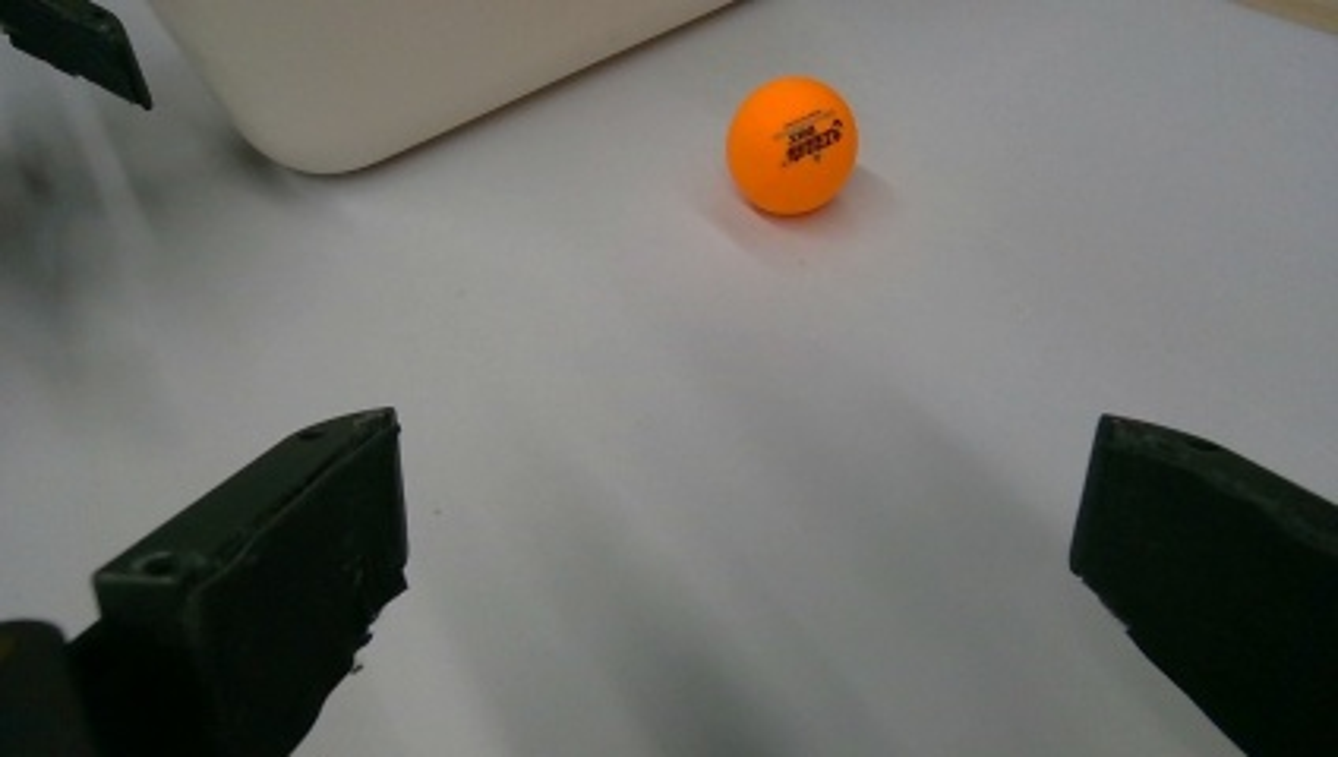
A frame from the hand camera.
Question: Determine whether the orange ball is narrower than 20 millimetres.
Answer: No

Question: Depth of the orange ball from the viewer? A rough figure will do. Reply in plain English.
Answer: From where the picture was taken, the orange ball is about 195 millimetres away.

